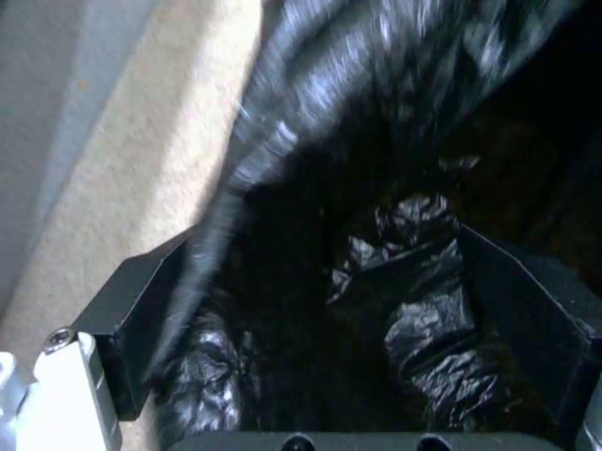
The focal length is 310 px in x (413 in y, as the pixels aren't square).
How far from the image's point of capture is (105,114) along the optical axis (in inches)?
16.43

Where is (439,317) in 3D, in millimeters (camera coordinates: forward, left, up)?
(309, -138, -66)

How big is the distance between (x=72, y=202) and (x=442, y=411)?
48.1cm

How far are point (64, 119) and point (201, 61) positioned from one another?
6.99 inches

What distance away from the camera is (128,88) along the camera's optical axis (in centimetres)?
42.3

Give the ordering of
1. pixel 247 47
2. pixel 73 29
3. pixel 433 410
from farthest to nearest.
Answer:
pixel 247 47, pixel 73 29, pixel 433 410

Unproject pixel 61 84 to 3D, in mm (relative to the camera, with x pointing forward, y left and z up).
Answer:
(362, 284, 128)

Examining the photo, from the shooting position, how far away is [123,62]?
42.0 centimetres

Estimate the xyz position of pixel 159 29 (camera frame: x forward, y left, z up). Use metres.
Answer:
(0.437, 0.203, 0.214)

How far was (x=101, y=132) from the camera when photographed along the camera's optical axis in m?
0.415

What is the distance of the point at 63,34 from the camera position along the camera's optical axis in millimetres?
346

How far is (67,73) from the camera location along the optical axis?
0.363 meters

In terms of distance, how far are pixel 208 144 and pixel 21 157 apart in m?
0.206

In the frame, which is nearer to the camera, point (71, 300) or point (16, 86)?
point (16, 86)

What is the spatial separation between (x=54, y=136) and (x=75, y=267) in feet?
0.406

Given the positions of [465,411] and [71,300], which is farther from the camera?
[71,300]

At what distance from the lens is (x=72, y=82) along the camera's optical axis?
372mm

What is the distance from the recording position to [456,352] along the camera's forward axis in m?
0.311

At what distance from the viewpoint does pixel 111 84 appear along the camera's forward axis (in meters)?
0.415

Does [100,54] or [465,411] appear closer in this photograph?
[465,411]

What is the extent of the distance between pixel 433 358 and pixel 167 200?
34.4 centimetres

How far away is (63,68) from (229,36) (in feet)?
0.669

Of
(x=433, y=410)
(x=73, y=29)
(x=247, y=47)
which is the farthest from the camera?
(x=247, y=47)
